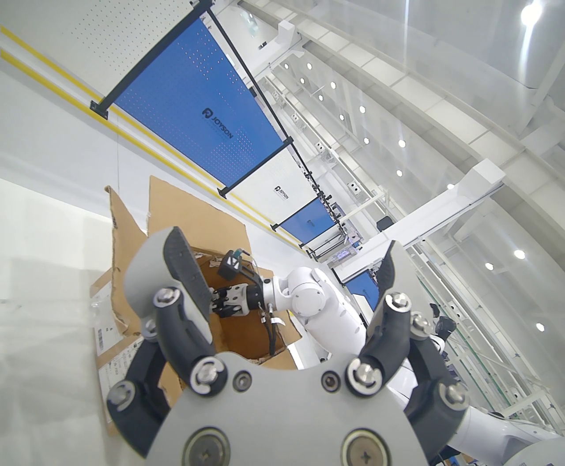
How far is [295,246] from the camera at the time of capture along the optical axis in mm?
4893

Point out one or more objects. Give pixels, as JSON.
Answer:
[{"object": "box", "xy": [128, 229]}]

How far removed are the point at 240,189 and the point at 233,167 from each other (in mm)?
428

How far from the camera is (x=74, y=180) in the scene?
1096 millimetres

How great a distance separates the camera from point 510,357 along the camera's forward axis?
6380 mm

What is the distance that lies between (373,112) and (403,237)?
5.653 m

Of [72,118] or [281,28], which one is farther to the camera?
[281,28]

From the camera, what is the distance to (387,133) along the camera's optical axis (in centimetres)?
858.8

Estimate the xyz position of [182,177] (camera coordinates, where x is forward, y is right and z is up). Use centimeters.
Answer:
(216.7, -110.3, 58.3)

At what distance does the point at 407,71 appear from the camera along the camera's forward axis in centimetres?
732.5

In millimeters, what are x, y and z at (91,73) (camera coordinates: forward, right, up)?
(1400, -1438, 1162)

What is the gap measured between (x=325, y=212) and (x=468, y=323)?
7.663m

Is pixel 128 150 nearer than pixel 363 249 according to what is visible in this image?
Yes

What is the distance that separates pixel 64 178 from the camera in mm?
1052

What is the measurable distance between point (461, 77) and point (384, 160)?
374.9 cm

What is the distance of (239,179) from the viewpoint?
9.184ft

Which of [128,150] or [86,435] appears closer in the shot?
[86,435]

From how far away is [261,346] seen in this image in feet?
1.724
